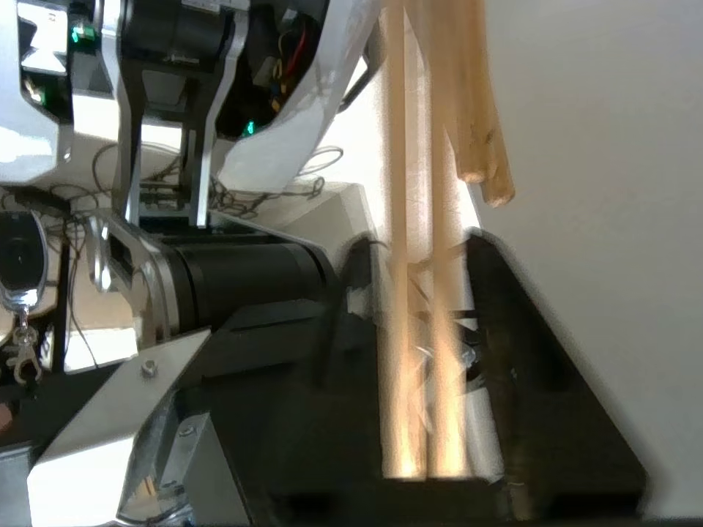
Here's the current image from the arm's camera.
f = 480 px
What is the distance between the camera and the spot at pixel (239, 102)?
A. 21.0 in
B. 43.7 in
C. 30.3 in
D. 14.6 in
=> C
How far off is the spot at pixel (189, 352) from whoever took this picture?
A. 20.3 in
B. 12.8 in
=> B
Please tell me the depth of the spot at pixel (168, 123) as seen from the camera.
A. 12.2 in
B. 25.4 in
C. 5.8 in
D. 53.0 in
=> B
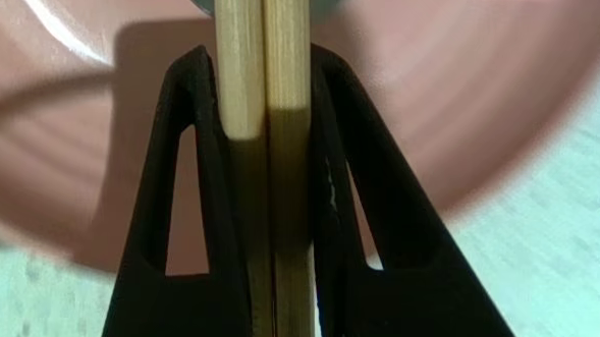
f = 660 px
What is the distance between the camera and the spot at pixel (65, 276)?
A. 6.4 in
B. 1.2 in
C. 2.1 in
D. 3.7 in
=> A
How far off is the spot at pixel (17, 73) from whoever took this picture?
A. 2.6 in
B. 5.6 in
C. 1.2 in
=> B
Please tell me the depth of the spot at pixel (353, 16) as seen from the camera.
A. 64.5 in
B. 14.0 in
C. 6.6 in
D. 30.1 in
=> C
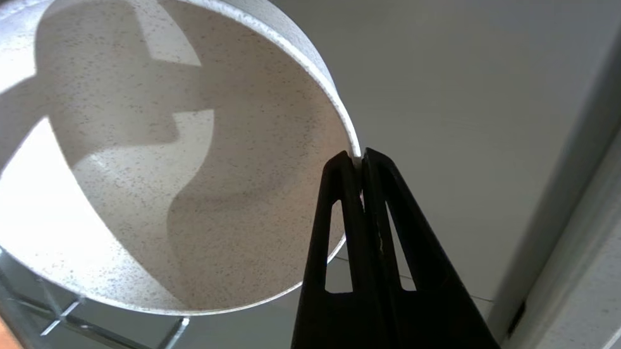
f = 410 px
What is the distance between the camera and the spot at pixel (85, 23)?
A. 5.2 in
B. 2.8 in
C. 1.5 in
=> A
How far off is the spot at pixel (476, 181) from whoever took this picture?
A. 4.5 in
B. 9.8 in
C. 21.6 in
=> B
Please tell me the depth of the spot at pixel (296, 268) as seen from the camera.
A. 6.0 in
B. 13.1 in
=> A
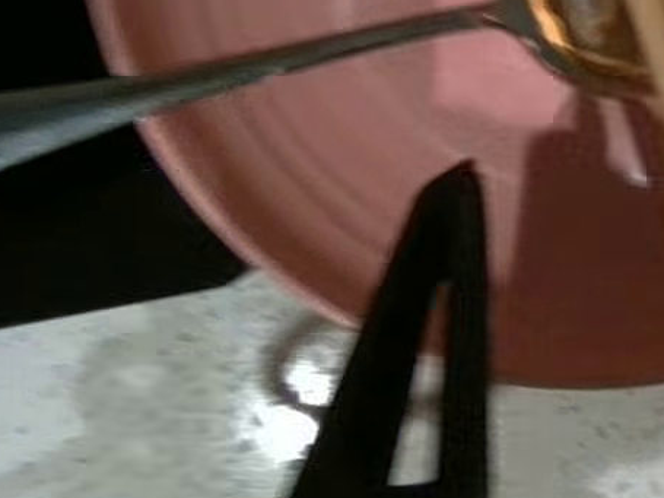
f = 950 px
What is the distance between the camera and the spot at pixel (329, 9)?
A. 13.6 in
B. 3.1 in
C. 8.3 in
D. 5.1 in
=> C
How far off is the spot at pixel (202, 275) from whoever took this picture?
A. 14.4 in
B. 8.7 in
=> B
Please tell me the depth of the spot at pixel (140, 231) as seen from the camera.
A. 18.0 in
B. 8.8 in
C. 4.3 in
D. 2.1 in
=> B
